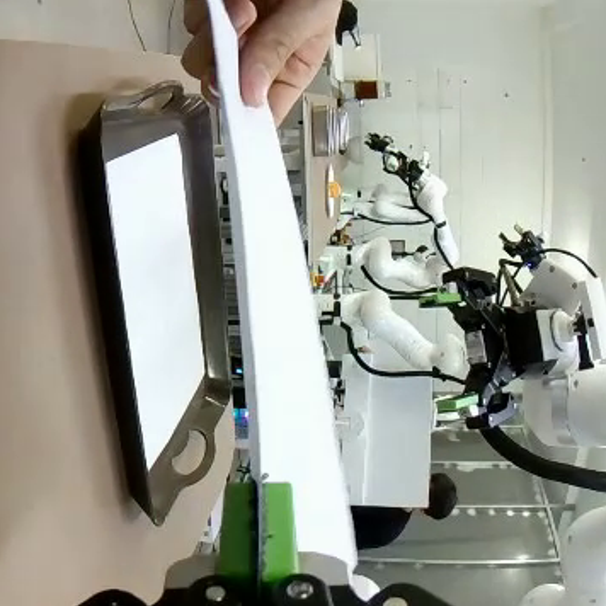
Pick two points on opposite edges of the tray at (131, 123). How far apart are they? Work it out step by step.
True size ~ 40.5 cm
Edge pixels: (140, 94), (174, 502)
Size in the image = sqrt((174 - 140)**2 + (502 - 94)**2) = 409 px
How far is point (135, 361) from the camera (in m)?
0.571
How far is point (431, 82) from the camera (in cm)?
402.0
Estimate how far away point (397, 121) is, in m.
4.184
